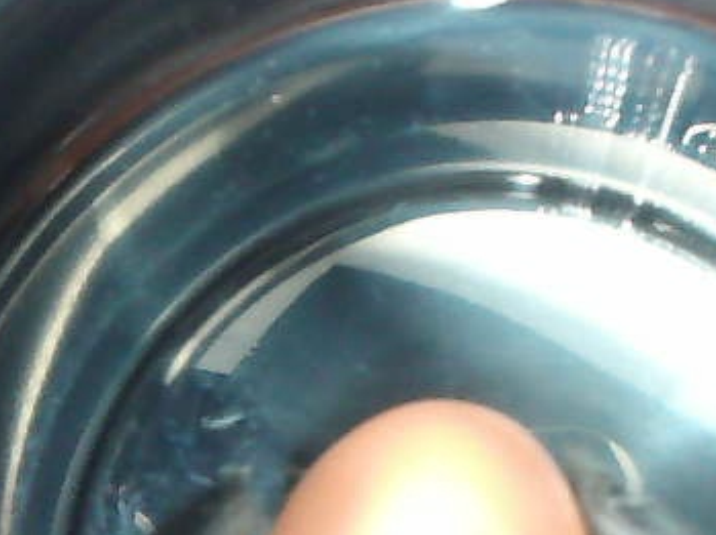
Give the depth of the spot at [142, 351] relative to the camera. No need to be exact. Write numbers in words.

Sixteen centimetres

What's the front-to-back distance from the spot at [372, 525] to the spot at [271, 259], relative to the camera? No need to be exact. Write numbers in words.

Eight centimetres

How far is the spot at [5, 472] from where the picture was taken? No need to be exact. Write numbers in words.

Fifteen centimetres

